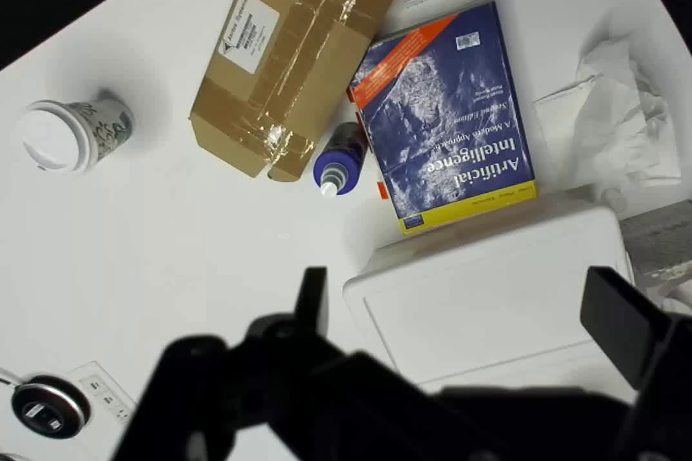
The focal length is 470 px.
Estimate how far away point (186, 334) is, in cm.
81.6
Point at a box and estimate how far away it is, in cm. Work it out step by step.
Pixel: (293, 40)
Edge pixels: (221, 34), (341, 97)
Size in pixels = √((341 - 221)² + (97 - 34)²) = 136 px
True size ≈ 16.0 cm
Depth = focal length × true size / size in pixels = 470 × 16.0 / 136 = 55.3 cm
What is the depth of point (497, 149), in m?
0.580
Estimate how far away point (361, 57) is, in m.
0.542
